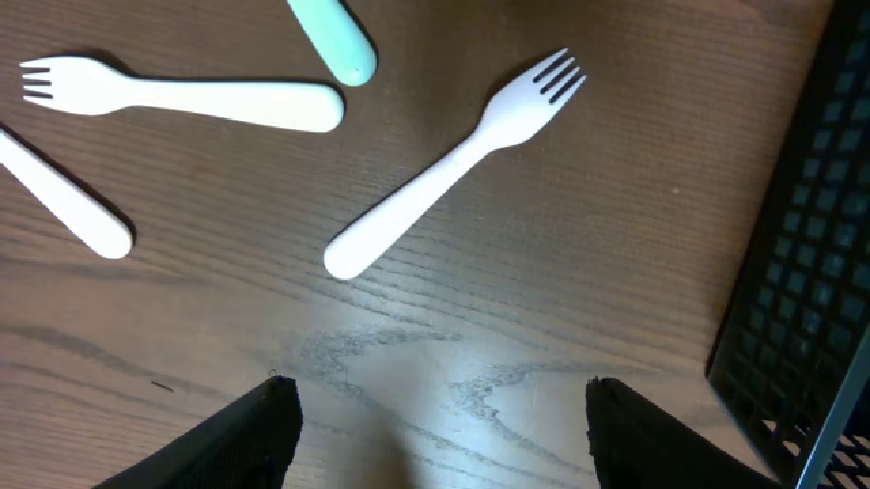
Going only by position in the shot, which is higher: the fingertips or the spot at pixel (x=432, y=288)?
the spot at pixel (x=432, y=288)
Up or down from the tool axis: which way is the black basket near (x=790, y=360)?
down
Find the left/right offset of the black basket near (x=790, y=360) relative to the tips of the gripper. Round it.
right: 6 inches
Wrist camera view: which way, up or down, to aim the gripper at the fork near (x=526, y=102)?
up
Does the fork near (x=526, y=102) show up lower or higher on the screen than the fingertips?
higher
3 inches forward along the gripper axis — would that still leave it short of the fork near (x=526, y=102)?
yes
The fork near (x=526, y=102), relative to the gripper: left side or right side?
right
